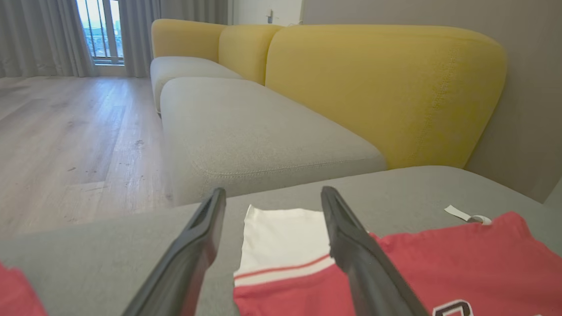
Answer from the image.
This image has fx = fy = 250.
Which has the lower depth value, the floor at <50, 129> or the spot at <143, 30>?
Options: the floor at <50, 129> | the spot at <143, 30>
the floor at <50, 129>
How far is the spot at <306, 204> away from the floor at <50, 129>?
Options: 7.743 meters | 1.740 meters | 3.670 meters
1.740 meters
Estimate depth: the spot at <273, 154>.
Options: 0.569 meters | 1.163 meters
0.569 meters
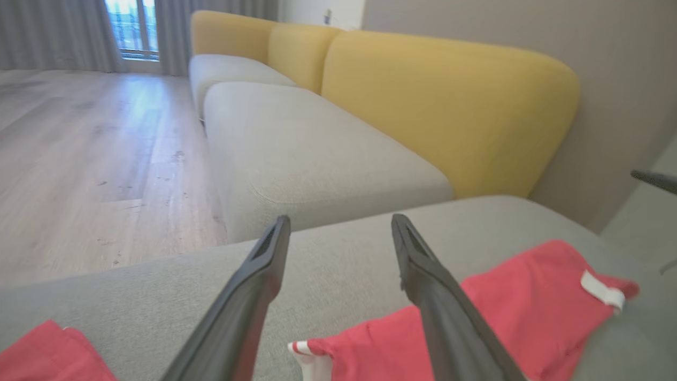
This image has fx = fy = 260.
Which has the lower depth value, the yellow backrest at <451, 104> or the long light grey sofa seat at <307, 152>?
Options: the long light grey sofa seat | the yellow backrest
the long light grey sofa seat
How far is the yellow backrest at <451, 104> away from the pale wooden floor at <77, 147>?
Options: 2.716 meters | 1.621 meters
1.621 meters
Estimate depth: the pale wooden floor at <77, 147>.
Options: 0.742 meters | 1.196 meters
1.196 meters
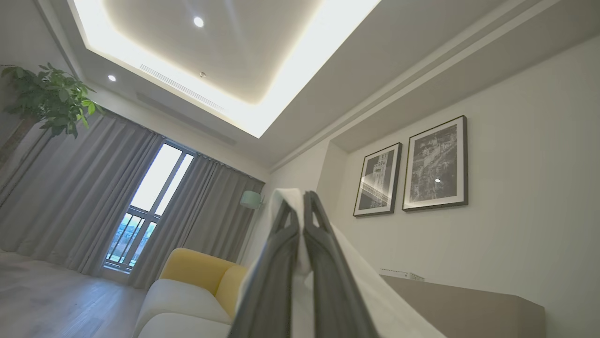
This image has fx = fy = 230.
Which has the lower depth value, the spot at <472, 305> or the spot at <410, 99>?
Options: the spot at <472, 305> | the spot at <410, 99>
the spot at <472, 305>
How far is the spot at <515, 129> away from the spot at <410, 99>?
Options: 0.709 meters | 2.071 meters | 1.013 meters | 1.449 meters
0.709 meters
Estimate depth: the spot at <515, 129>.
Options: 0.380 meters | 1.182 meters | 0.555 meters | 0.810 meters
1.182 meters
